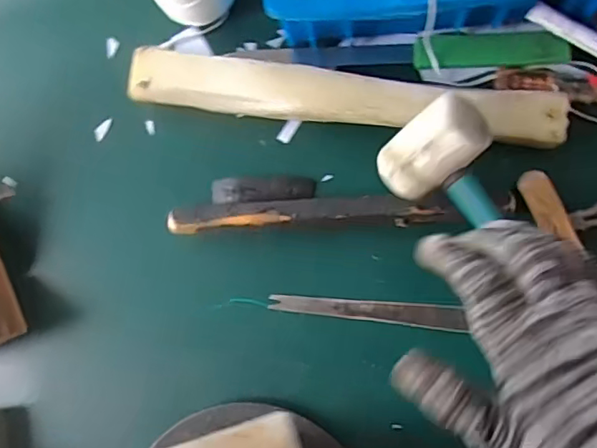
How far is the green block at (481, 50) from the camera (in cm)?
44.0
